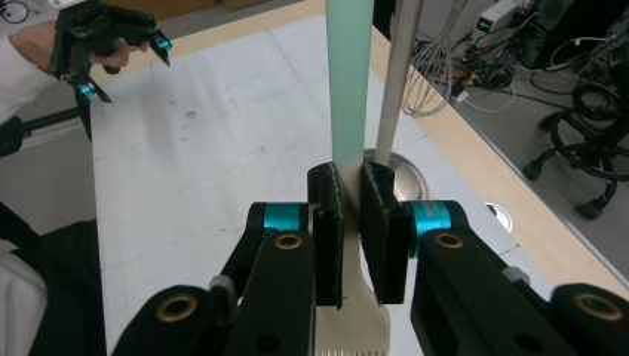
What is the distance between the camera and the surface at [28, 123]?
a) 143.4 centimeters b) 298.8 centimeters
a)
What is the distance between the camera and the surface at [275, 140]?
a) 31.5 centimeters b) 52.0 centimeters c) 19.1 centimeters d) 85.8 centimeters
b)
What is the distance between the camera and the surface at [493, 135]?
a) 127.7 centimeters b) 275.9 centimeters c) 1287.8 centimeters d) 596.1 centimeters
a)
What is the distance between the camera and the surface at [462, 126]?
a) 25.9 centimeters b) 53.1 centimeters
b)
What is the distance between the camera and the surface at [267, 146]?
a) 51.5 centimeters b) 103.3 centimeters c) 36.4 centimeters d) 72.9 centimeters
a)
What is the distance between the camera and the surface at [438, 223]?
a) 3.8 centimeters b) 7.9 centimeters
b)
